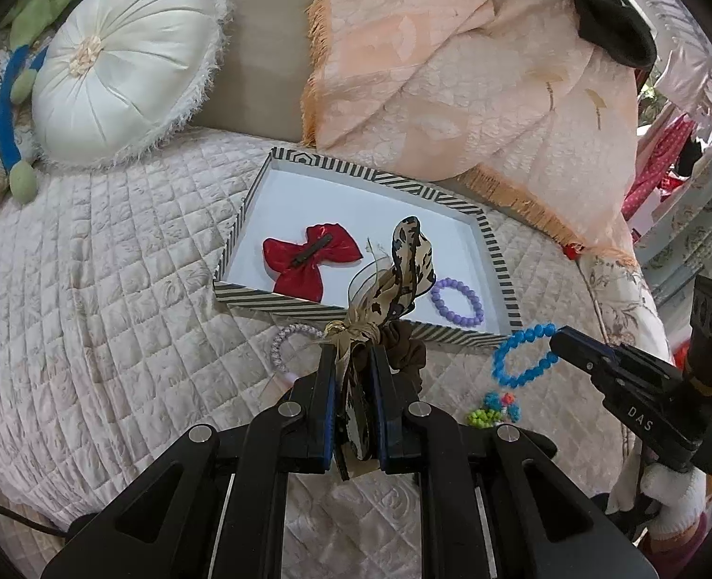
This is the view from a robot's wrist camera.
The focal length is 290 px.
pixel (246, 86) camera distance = 15in
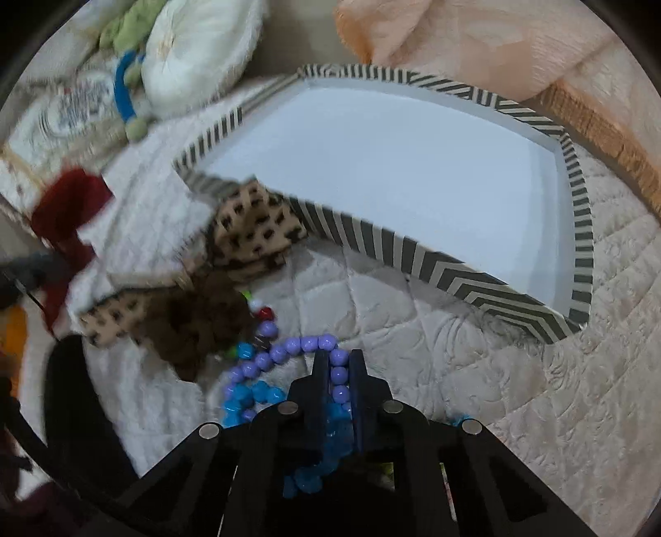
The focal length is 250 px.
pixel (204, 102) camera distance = 13in
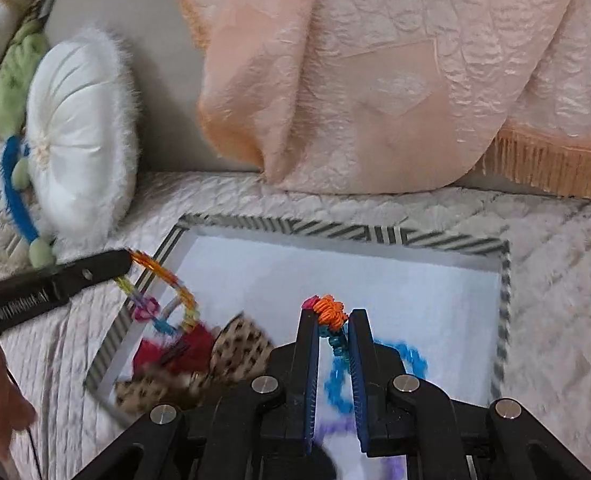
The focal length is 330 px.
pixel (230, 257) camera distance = 13in
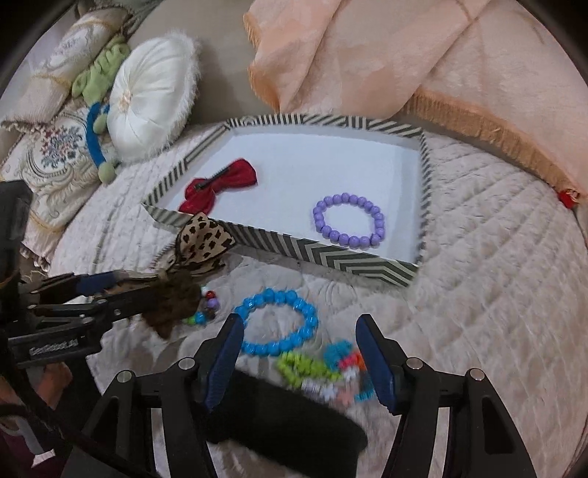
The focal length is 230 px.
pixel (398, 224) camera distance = 8in
